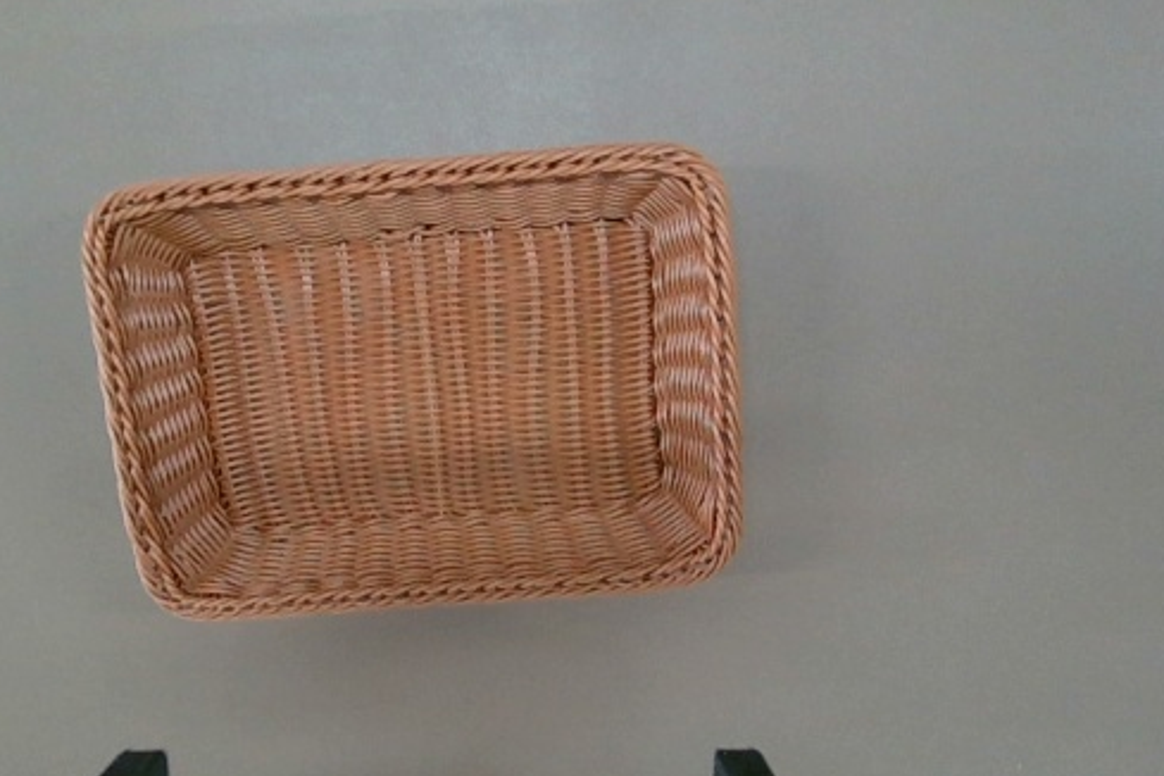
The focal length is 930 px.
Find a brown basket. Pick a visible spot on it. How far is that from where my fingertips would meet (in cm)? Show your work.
Where the fingertips would meet: at (444, 771), depth ~ 16.4 cm
Brown basket: at (403, 382), depth ~ 54.9 cm
Ahead = object depth - fingertip depth = 54.9 - 16.4 = 38.5 cm
Right of the fingertips ~ -4.8 cm
Down from the fingertips ~ -8.6 cm
Total distance = sqrt(ahead**2 + right**2 + down**2) = sqrt(38.5**2 + (-4.8)**2 + (-8.6)**2) = 39.7 cm
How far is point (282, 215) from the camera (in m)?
0.497
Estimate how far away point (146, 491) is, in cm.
50.0
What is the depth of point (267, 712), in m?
0.590
